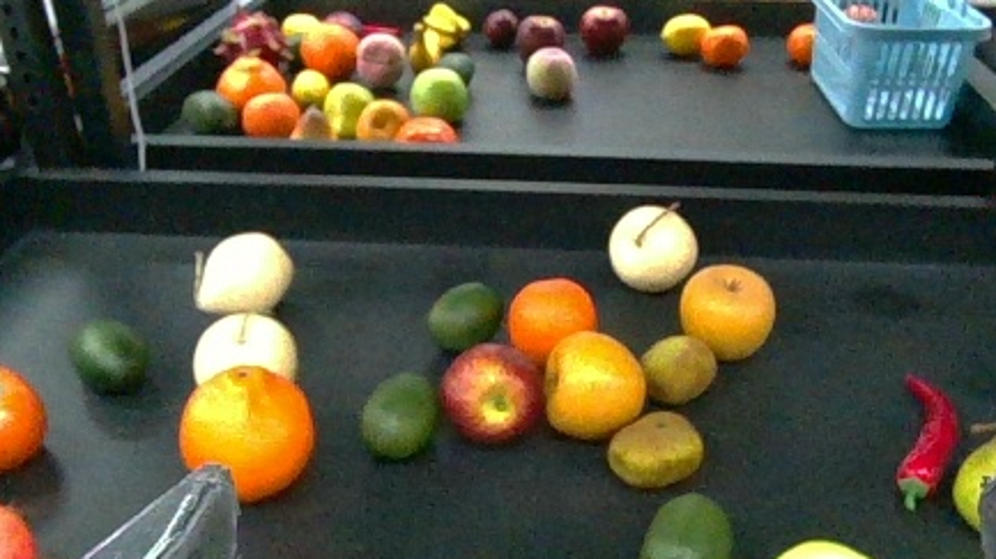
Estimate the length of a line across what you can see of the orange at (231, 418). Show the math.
Physical size ≈ 9.7 cm
Edge pixels: (192, 393), (304, 465)
Apparent size = sqrt((304 - 192)^2 + (465 - 393)^2) = 133 px
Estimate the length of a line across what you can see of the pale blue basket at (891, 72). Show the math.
Physical size ≈ 26.2 cm
Edge pixels: (817, 31), (990, 31)
Apparent size = 990 - 817 = 173 px
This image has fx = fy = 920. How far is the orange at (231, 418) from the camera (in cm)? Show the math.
Depth = focal length * physical size / apparent size = 920 * 9.7 / 133 = 67.1 cm
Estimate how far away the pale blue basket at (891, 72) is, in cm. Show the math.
Depth = focal length * physical size / apparent size = 920 * 26.2 / 173 = 139.3 cm
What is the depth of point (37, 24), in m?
0.977
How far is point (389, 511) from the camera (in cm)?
68.0
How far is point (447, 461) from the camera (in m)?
0.730
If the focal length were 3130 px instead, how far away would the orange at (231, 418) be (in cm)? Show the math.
Depth = focal length * physical size / apparent size = 3130 * 9.7 / 133 = 228.3 cm
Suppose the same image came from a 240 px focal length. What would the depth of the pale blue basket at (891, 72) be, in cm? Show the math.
Depth = focal length * physical size / apparent size = 240 * 26.2 / 173 = 36.3 cm
